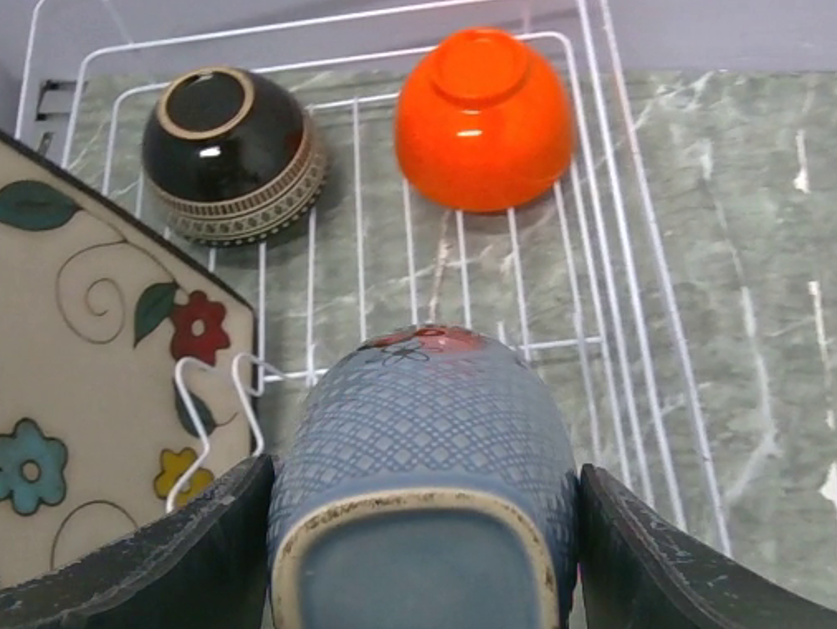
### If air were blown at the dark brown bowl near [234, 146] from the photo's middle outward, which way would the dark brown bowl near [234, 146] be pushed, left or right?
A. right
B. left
B

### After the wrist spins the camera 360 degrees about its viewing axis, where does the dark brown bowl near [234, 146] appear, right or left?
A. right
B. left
B

